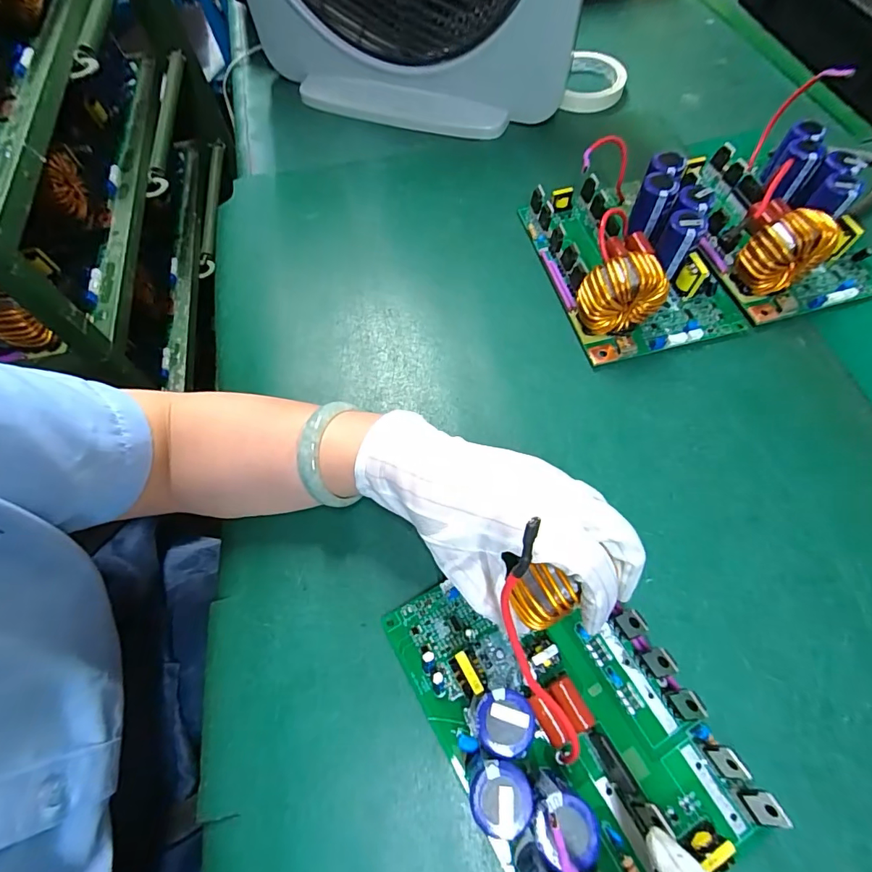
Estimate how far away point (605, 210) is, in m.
0.369
